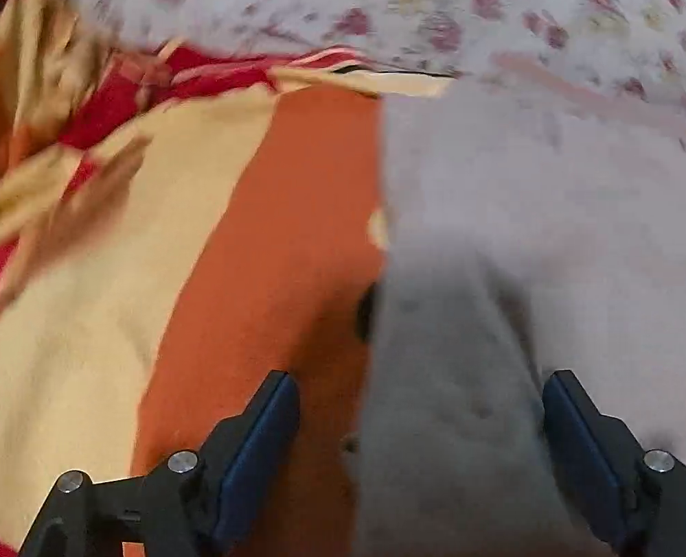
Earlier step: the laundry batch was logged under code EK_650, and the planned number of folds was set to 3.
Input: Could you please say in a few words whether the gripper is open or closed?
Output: It is open.
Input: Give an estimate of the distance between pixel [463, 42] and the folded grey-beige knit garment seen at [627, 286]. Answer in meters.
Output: 0.277 metres.
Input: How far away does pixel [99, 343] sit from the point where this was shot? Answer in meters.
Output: 0.136 metres.
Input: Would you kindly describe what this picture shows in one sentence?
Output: A gripper with two dark, blue-padded fingers reaches over a grey piece of fabric lying on orange, yellow and red cloth, with a white floral fabric at the back.
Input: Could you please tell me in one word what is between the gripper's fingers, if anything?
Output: Fabric
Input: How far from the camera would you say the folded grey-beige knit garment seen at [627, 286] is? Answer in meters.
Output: 0.121 metres.
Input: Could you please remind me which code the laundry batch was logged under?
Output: EK_650
